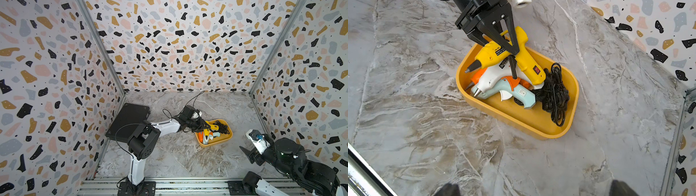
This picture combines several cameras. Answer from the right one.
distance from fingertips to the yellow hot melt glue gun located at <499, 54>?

27.4 cm.

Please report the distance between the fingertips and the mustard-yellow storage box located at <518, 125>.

29.1 cm.

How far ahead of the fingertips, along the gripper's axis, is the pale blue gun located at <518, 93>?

27.6 cm.

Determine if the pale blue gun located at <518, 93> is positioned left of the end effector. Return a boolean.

True

